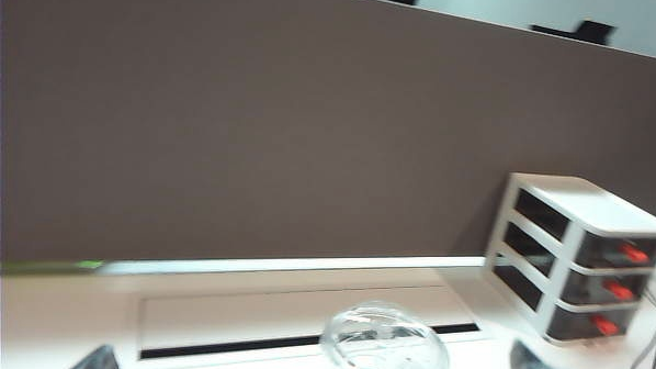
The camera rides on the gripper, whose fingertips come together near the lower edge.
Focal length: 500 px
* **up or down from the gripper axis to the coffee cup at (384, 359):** down
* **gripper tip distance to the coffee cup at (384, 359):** 28.0cm
